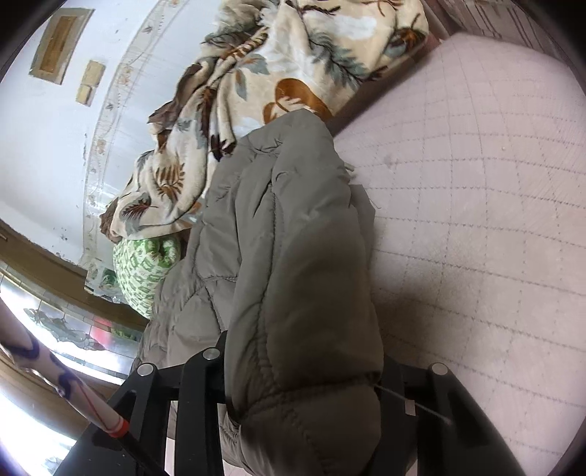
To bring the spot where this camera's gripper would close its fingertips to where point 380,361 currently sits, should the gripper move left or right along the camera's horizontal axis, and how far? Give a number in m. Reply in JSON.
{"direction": "right", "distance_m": 0.032}

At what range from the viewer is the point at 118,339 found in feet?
3.024

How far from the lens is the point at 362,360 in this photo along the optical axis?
0.068 meters

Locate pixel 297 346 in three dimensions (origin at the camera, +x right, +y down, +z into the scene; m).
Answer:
(0.002, 0.030, 0.069)

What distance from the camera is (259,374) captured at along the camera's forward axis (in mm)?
67

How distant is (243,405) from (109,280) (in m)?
1.249

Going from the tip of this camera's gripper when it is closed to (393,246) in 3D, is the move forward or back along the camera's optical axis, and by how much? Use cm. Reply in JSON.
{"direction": "forward", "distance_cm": 6.2}

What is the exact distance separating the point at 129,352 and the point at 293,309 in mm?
1359

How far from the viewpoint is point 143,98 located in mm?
470

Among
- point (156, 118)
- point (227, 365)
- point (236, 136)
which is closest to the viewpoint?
point (227, 365)

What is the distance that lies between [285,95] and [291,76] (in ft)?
0.112

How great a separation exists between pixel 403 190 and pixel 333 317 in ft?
0.595

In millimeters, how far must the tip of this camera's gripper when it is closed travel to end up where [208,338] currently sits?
71

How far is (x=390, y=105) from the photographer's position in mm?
260

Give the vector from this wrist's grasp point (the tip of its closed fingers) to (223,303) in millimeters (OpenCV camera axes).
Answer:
(-49, 0, 26)

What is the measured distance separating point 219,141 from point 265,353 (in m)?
0.413

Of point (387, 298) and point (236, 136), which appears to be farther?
point (236, 136)

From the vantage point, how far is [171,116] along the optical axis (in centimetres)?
42.9

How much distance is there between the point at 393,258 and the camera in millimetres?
188

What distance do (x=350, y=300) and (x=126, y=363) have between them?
4.486 feet

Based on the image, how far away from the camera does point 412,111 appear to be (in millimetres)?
221

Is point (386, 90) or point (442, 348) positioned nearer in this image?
point (442, 348)

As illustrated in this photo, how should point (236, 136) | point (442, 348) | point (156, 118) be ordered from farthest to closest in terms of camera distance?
point (156, 118) > point (236, 136) > point (442, 348)

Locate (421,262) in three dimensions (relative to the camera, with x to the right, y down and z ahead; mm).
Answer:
(109, 8, 163)

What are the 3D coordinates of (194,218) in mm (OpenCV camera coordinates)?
(-208, -76, 459)

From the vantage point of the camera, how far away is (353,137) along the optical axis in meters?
0.305

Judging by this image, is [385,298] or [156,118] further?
[156,118]
